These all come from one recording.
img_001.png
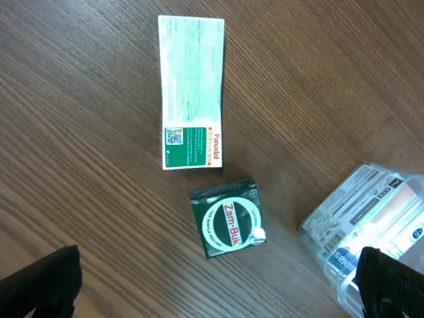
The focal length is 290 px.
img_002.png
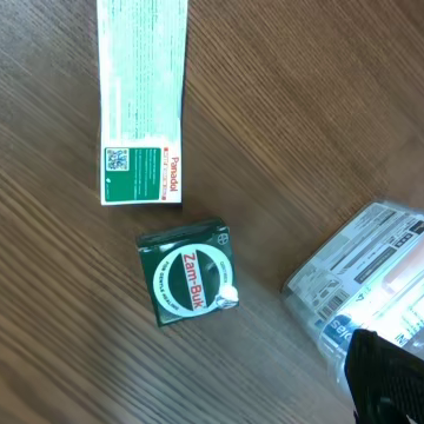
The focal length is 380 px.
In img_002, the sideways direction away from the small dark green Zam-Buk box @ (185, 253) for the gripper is left.
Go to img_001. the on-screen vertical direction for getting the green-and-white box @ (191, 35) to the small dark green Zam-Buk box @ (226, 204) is down
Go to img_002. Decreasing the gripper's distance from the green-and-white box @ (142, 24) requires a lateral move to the left.
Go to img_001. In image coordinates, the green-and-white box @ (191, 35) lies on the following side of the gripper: left.
